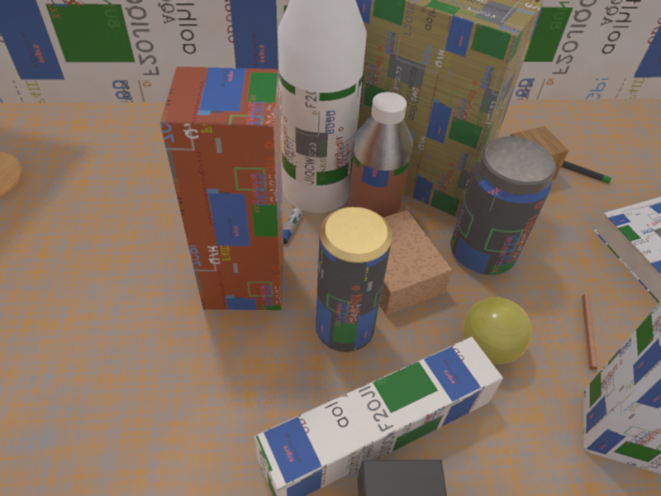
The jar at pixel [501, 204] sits 0.477 m from the camera.
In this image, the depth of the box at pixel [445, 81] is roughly 0.502 m.
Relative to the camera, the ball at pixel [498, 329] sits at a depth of 0.452 m.
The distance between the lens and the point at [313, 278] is 0.542 m.
